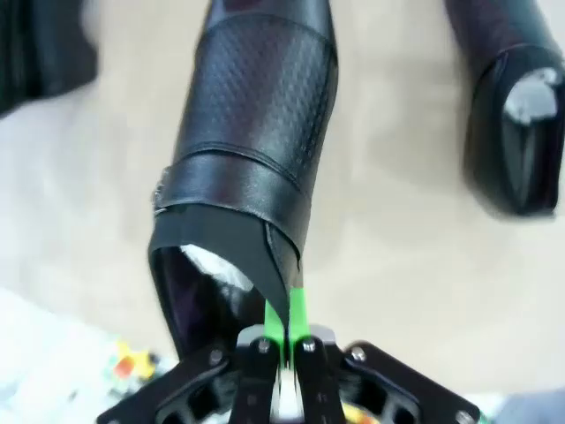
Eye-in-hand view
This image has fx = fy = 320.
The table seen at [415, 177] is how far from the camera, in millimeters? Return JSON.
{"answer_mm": 266}
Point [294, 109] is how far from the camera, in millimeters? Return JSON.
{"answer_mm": 134}
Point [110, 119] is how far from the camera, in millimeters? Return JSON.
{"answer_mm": 306}
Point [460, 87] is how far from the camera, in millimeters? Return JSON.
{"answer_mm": 230}
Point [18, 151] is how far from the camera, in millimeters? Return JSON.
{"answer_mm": 353}
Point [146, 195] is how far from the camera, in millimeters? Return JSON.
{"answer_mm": 329}
